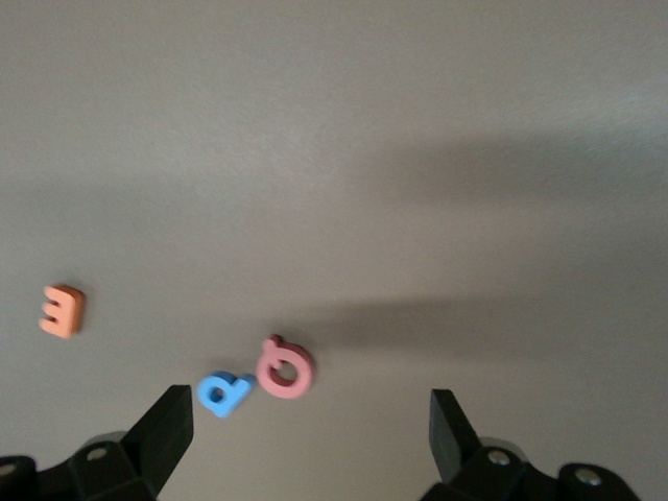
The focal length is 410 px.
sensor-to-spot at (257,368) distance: 25.0 cm.
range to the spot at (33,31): 22.5 cm.
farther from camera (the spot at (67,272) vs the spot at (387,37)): The spot at (67,272).
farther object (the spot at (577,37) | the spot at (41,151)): The spot at (41,151).
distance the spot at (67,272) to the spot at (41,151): 7.5 cm.
